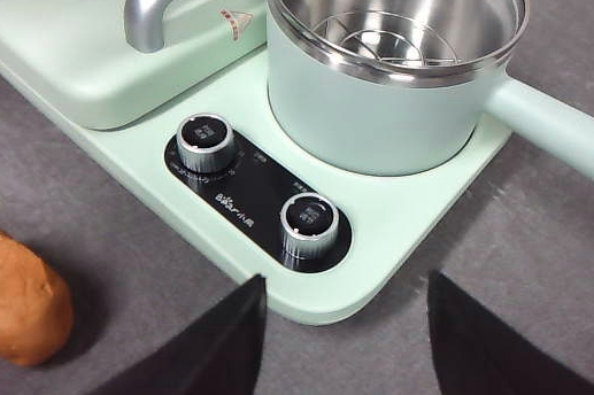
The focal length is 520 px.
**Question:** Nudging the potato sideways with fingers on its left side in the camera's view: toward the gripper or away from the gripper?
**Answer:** Toward the gripper

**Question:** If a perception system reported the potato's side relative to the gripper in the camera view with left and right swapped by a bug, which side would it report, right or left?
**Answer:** Right

